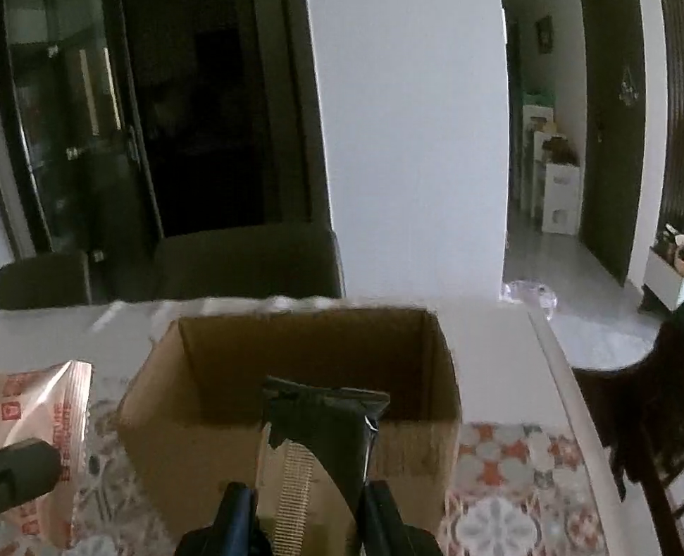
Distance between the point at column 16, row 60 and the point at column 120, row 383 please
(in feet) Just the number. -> 6.0
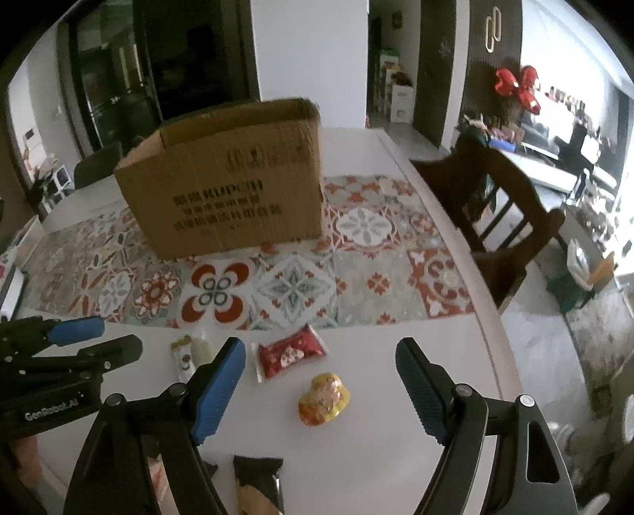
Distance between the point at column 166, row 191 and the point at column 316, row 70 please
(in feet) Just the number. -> 4.1
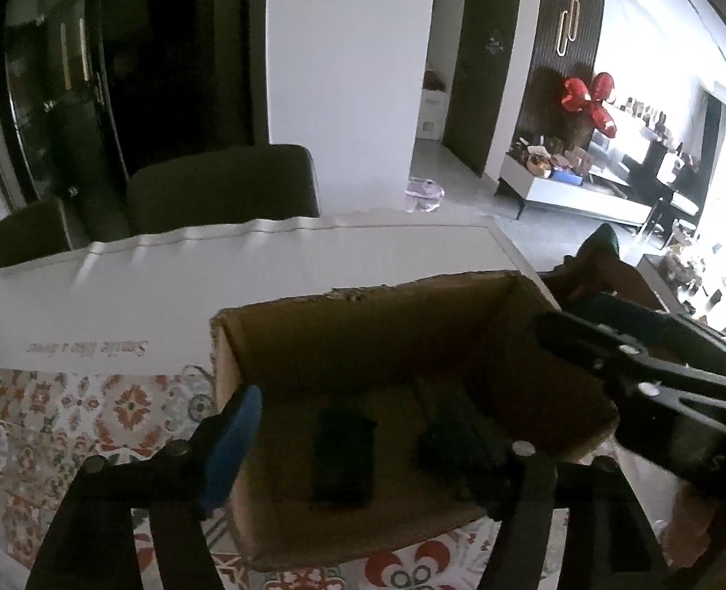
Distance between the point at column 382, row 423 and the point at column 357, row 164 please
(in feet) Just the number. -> 3.8
